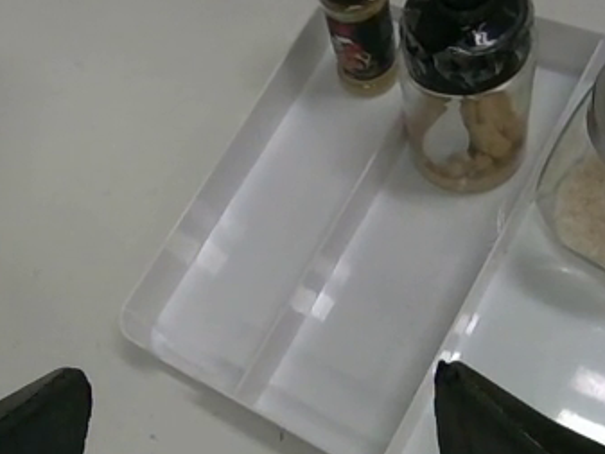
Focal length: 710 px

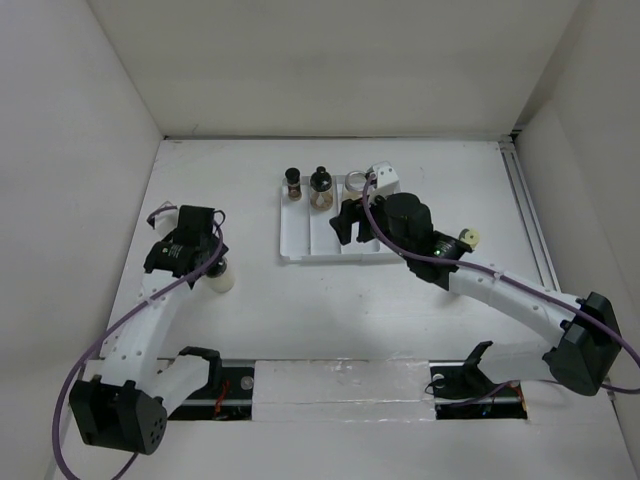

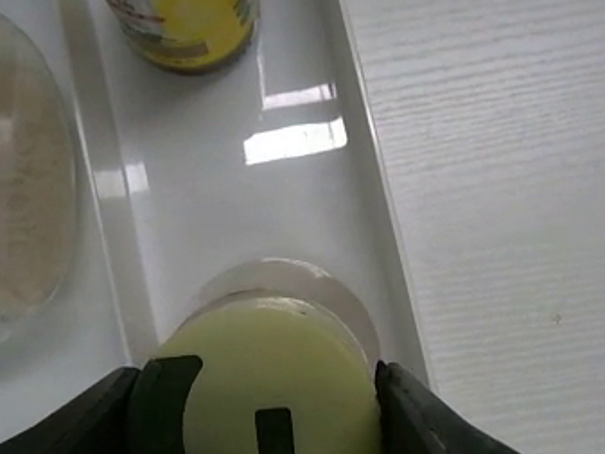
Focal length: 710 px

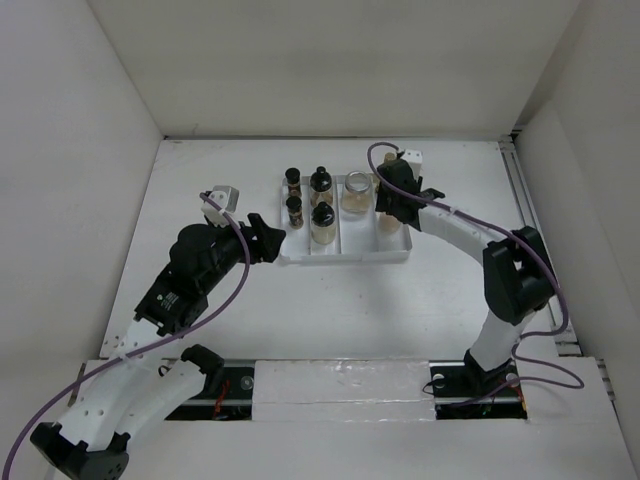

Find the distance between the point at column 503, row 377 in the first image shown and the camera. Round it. 35 cm
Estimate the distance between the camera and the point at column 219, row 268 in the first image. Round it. 41 cm
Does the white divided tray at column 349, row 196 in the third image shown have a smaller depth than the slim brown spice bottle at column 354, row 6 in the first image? yes
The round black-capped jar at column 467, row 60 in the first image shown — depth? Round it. 31 cm
